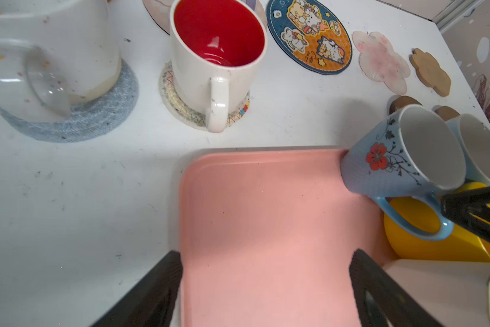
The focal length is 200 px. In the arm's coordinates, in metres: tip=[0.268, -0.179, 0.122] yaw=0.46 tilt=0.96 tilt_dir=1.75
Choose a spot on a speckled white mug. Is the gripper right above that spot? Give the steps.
Speckled white mug: at (51, 60)
Going straight down, the gripper lands at: (220, 251)
Offset right in the picture ≈ -0.134 m
Offset up in the picture ≈ 0.108 m
Picture right, in the arm's axes = (cos(yaw), sin(yaw)) = (cos(0.46), sin(0.46)) = (0.896, 0.444)
Picture up, in the arm's axes = (-sin(yaw), cos(yaw)) = (-0.444, 0.896)
Move = offset right × picture right + offset up × picture up = -0.134 × (0.896, 0.444) + 0.108 × (-0.444, 0.896) = (-0.168, 0.037) m
New position = tip + move = (0.268, -0.179) + (-0.168, 0.037) = (0.100, -0.142) m
Length of the move = √((-0.168)² + 0.037²) = 0.172 m
Lined up (within 0.02 m)? 0.172 ≥ 0.02, so no
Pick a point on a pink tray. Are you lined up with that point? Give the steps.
Pink tray: at (276, 226)
Going straight down, the gripper lands at: (220, 251)
Offset right in the picture ≈ 0.057 m
Offset up in the picture ≈ 0.023 m
Picture right, in the arm's axes = (cos(yaw), sin(yaw)) = (cos(0.46), sin(0.46)) = (0.896, 0.444)
Picture up, in the arm's axes = (-sin(yaw), cos(yaw)) = (-0.444, 0.896)
Move = offset right × picture right + offset up × picture up = 0.057 × (0.896, 0.444) + 0.023 × (-0.444, 0.896) = (0.041, 0.046) m
New position = tip + move = (0.268, -0.179) + (0.041, 0.046) = (0.309, -0.133) m
Length of the move = √(0.041² + 0.046²) = 0.062 m
Lined up (within 0.02 m)? 0.062 ≥ 0.02, so no
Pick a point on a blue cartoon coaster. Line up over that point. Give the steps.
Blue cartoon coaster: at (308, 31)
Going straight down, the gripper lands at: (220, 251)
Offset right in the picture ≈ 0.124 m
Offset up in the picture ≈ 0.330 m
Picture right, in the arm's axes = (cos(yaw), sin(yaw)) = (cos(0.46), sin(0.46)) = (0.896, 0.444)
Picture up, in the arm's axes = (-sin(yaw), cos(yaw)) = (-0.444, 0.896)
Move = offset right × picture right + offset up × picture up = 0.124 × (0.896, 0.444) + 0.330 × (-0.444, 0.896) = (-0.035, 0.351) m
New position = tip + move = (0.268, -0.179) + (-0.035, 0.351) = (0.233, 0.172) m
Length of the move = √((-0.035)² + 0.351²) = 0.353 m
Lined up already (within 0.02 m)? 0.353 ≥ 0.02, so no
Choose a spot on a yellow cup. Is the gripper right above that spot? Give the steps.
Yellow cup: at (462, 247)
Going straight down, the gripper lands at: (220, 251)
Offset right in the picture ≈ 0.215 m
Offset up in the picture ≈ 0.003 m
Picture right, in the arm's axes = (cos(yaw), sin(yaw)) = (cos(0.46), sin(0.46)) = (0.896, 0.444)
Picture up, in the arm's axes = (-sin(yaw), cos(yaw)) = (-0.444, 0.896)
Move = offset right × picture right + offset up × picture up = 0.215 × (0.896, 0.444) + 0.003 × (-0.444, 0.896) = (0.191, 0.098) m
New position = tip + move = (0.268, -0.179) + (0.191, 0.098) = (0.459, -0.081) m
Length of the move = √(0.191² + 0.098²) = 0.215 m
Lined up (within 0.02 m)? 0.215 ≥ 0.02, so no
